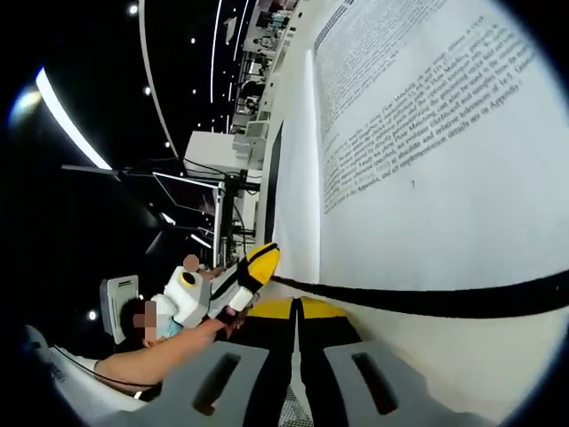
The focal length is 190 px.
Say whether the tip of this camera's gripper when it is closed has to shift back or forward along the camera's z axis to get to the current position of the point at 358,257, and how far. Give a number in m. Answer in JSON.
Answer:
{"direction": "back", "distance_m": 0.045}

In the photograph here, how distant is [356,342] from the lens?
0.06 meters

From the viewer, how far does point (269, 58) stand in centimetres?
387.0

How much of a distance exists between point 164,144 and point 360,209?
4.48 meters

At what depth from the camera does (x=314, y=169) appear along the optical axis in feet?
0.47

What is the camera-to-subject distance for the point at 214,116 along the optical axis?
15.219 feet

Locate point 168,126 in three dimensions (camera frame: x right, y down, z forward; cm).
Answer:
(-269.2, -197.0, 307.2)

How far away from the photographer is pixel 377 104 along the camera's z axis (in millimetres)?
71

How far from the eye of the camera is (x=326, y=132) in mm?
127

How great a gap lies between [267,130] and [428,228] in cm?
335.6

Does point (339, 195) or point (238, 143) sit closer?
point (339, 195)

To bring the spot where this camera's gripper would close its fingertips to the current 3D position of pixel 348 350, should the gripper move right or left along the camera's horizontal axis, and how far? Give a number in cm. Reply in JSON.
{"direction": "right", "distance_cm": 1.7}

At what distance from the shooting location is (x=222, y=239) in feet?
1.87

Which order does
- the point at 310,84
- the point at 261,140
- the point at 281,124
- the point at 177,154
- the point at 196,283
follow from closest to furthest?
the point at 310,84
the point at 196,283
the point at 281,124
the point at 261,140
the point at 177,154

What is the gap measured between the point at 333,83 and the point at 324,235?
0.12 metres

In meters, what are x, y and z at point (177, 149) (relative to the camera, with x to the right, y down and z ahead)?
(-2.842, -1.668, 3.794)

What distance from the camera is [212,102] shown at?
4395 millimetres

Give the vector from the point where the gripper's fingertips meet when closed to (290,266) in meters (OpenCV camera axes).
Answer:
(-0.006, -0.012, 0.062)

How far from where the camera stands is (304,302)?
104 mm

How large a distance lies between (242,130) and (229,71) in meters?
1.97

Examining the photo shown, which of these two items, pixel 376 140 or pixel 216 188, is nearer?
pixel 376 140

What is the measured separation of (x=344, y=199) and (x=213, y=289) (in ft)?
0.81

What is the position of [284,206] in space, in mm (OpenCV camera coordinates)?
(-11, -14, 246)

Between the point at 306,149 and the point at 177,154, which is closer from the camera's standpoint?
the point at 306,149

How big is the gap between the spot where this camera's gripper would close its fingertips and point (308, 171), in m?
0.10

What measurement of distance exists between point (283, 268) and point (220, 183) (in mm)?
423

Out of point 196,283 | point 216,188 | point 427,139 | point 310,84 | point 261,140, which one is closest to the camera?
point 427,139
